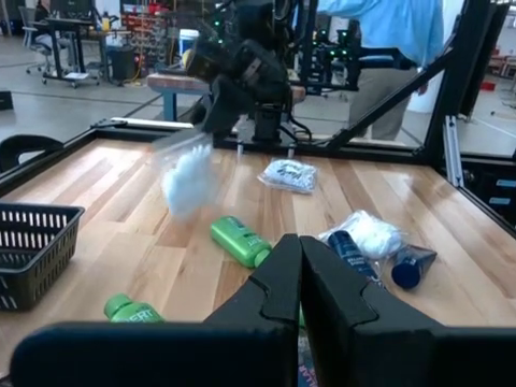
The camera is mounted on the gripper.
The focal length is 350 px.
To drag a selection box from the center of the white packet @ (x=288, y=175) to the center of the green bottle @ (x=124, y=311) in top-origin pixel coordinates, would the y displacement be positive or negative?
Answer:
Positive
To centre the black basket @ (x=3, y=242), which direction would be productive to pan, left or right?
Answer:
Left
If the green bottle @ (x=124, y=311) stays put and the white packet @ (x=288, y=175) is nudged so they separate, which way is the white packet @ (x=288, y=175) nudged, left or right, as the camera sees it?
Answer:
Right
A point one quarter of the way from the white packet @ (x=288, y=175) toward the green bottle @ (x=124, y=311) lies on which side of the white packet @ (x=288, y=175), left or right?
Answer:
Left
